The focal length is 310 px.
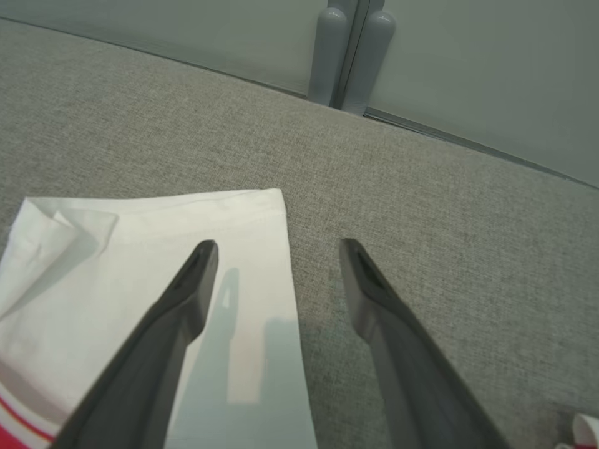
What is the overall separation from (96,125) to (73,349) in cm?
11.3

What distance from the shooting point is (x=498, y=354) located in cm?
13.1

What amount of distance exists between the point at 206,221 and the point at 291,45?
1.168 feet

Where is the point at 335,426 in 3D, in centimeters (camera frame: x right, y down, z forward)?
(1.3, 7.3, 11.1)

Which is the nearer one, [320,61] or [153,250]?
[153,250]

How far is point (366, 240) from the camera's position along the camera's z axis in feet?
0.465

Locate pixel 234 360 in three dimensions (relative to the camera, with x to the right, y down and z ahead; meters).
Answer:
(-0.024, 0.051, 0.113)

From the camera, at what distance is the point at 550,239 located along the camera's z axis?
16.0cm

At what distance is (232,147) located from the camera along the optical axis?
15.6 cm

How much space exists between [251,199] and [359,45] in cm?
33.6

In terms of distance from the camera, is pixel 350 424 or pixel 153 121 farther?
pixel 153 121

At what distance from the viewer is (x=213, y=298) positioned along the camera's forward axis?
4.72 inches

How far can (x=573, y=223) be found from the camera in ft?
0.551

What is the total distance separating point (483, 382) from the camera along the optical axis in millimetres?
126

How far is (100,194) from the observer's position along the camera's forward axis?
134mm

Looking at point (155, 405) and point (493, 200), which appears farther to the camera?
point (493, 200)

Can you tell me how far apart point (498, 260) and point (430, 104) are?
36.0 cm
